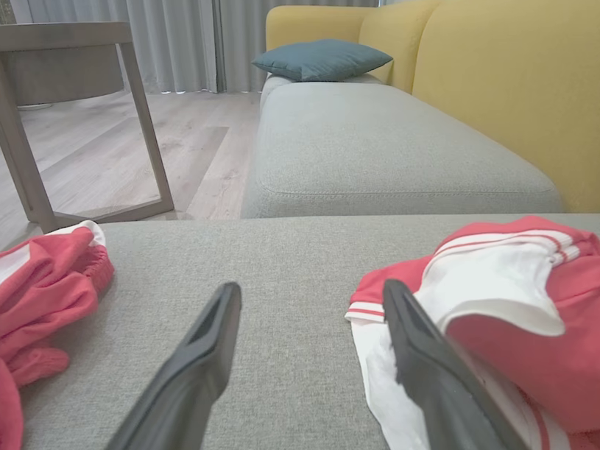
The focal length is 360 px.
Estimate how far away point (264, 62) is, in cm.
168.0
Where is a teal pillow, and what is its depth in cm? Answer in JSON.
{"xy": [327, 60], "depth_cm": 152.9}
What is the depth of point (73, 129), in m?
2.211
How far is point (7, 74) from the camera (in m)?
0.713
